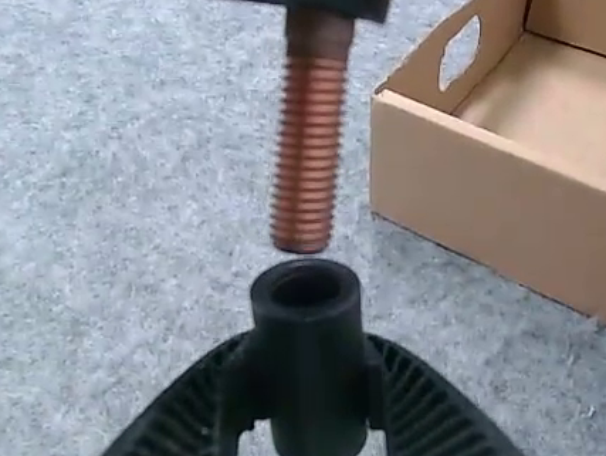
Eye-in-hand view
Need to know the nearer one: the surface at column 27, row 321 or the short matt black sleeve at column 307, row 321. The short matt black sleeve at column 307, row 321.
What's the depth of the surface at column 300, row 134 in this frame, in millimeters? 99 mm.
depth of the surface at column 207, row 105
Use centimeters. 35.4 cm.
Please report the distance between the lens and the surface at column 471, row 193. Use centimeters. 24.2 cm.
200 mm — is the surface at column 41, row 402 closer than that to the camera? No.
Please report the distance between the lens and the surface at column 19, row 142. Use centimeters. 34.4 cm.
